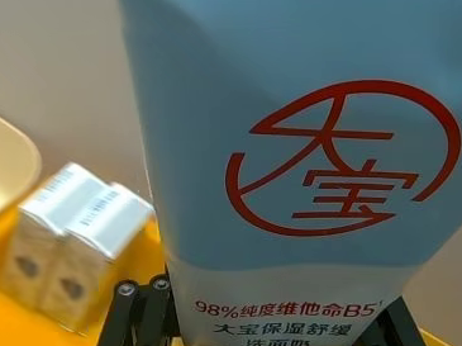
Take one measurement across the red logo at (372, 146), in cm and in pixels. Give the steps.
True size ≈ 3.7 cm
Endpoints: (232, 203), (451, 115)
Apparent size = √((451 - 232)² + (203 - 115)²) = 236 px
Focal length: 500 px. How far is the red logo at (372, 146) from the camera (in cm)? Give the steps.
Depth = focal length × true size / apparent size = 500 × 3.7 / 236 = 7.8 cm
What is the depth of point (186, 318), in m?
0.117
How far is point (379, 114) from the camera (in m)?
0.072
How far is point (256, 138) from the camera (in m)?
0.074
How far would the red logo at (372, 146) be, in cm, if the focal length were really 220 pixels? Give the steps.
Depth = focal length × true size / apparent size = 220 × 3.7 / 236 = 3.4 cm
